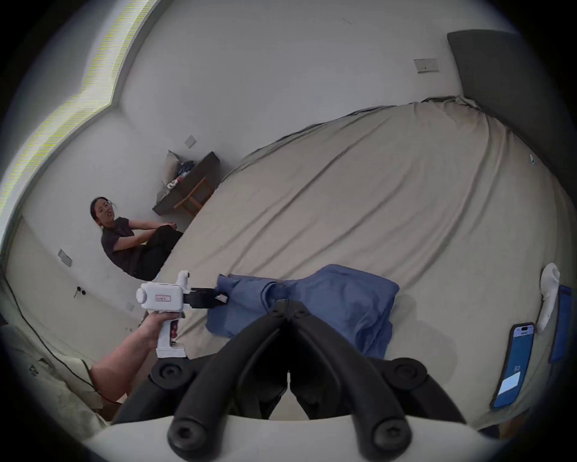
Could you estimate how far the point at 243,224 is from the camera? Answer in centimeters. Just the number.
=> 65.7
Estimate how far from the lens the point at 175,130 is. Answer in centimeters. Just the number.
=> 141.7
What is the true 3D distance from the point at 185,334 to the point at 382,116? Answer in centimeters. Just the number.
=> 133.9
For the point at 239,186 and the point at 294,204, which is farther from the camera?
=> point at 239,186
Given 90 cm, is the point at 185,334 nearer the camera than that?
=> Yes
